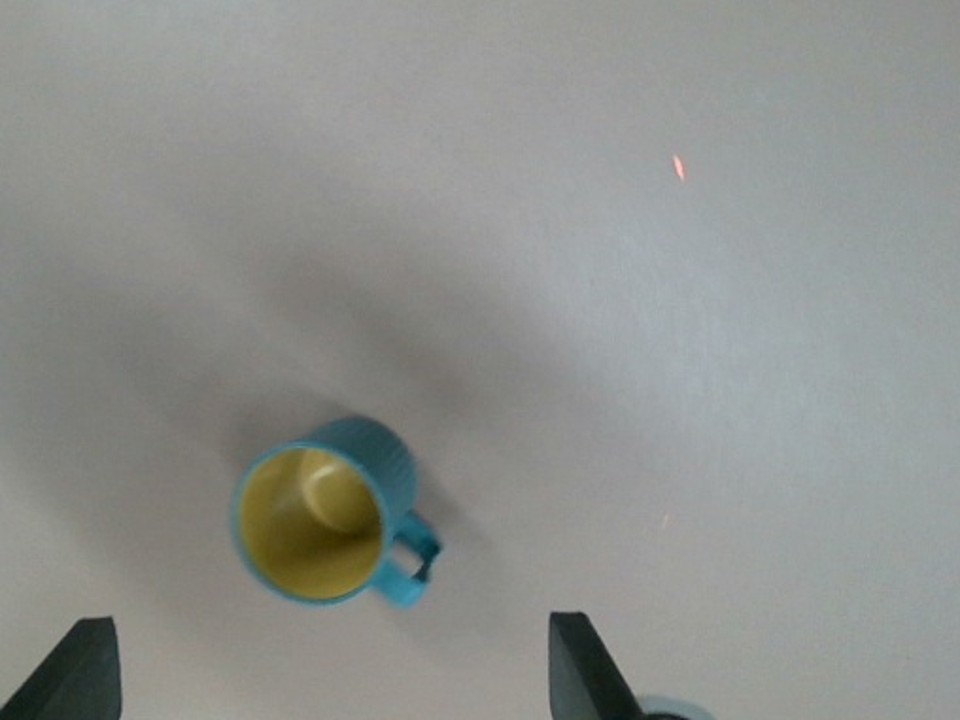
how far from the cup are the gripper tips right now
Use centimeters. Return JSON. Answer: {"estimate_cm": 26.2}
